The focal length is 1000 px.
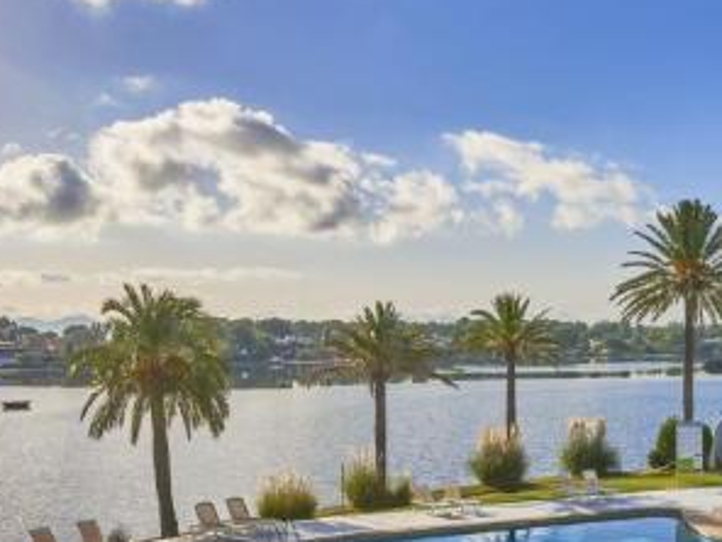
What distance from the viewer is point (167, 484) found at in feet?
84.8

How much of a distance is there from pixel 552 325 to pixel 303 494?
46.8 ft

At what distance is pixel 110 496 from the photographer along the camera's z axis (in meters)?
40.3

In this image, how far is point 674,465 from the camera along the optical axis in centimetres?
3155

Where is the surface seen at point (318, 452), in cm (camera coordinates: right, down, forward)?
(-189, 979, 5297)

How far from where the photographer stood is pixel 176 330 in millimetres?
26287

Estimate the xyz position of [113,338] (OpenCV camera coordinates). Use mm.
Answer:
(-5931, 1838, 26348)

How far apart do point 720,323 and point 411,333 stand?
13.2 meters

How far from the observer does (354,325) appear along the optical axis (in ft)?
105

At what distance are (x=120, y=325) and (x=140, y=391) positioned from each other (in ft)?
5.70

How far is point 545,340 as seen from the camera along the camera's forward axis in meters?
35.2

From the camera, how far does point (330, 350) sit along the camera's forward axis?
110ft

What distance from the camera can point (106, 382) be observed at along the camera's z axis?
2648cm

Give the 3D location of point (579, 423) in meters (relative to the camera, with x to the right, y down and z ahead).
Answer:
(7.41, 5.16, 32.19)

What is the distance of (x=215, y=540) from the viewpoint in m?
22.3
